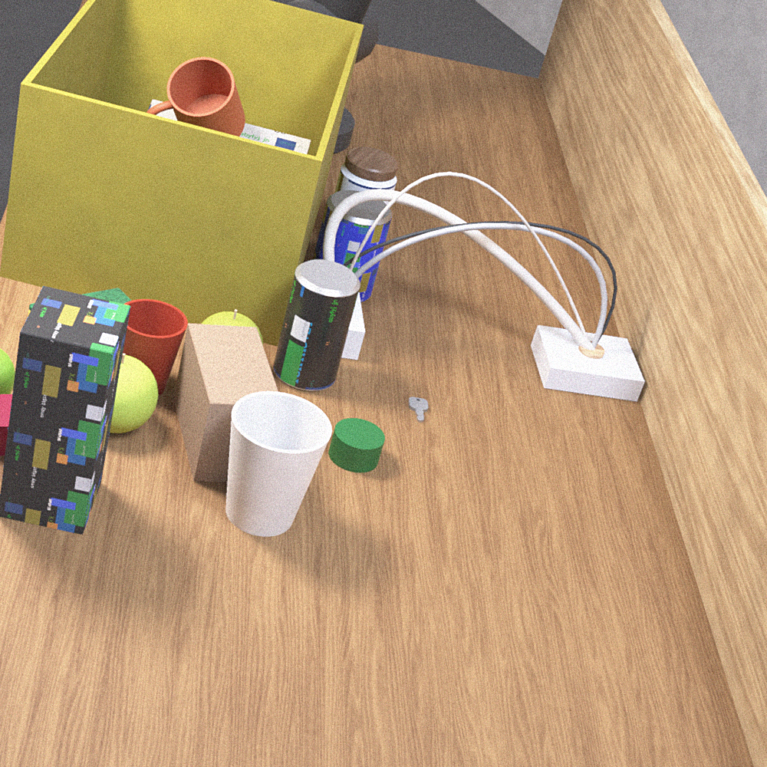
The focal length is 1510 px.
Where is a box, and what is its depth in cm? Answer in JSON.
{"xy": [215, 391], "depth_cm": 133.8}
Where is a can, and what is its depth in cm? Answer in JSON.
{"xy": [316, 325], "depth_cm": 148.5}
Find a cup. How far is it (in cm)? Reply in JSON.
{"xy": [268, 471], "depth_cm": 127.8}
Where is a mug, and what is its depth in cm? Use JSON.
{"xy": [204, 96], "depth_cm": 179.9}
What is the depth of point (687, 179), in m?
1.64
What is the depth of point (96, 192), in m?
1.51
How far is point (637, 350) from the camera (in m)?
1.71
